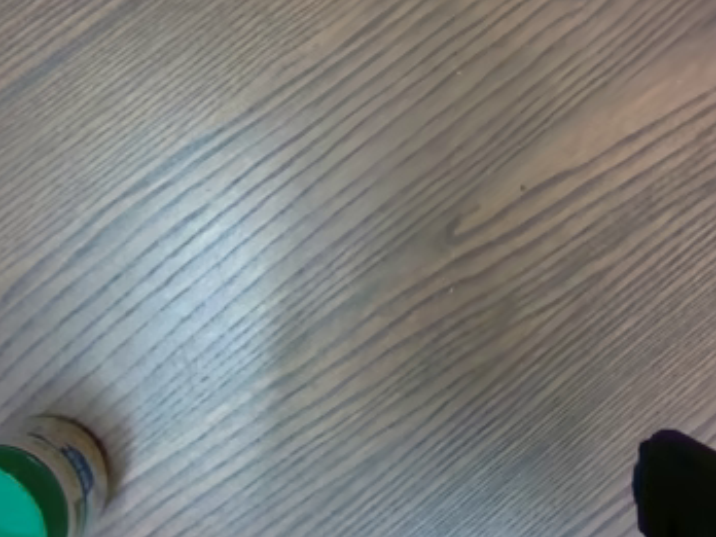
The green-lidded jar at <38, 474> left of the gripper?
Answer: yes
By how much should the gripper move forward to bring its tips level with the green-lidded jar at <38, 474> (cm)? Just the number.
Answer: 13.3
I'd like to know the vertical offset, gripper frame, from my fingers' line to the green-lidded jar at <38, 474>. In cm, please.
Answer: down 13.9
